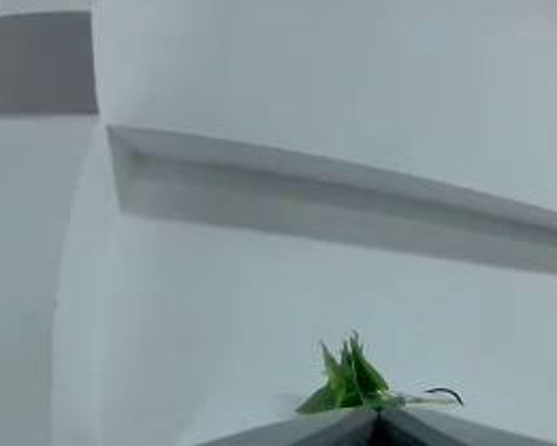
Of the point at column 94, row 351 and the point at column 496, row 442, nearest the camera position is the point at column 496, row 442.
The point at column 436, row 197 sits 29.7 in from the camera.
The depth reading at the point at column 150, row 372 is 28.0 in.
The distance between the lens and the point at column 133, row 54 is 27.9 in.
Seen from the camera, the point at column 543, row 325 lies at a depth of 29.0 in.
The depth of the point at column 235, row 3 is 29.7 in.
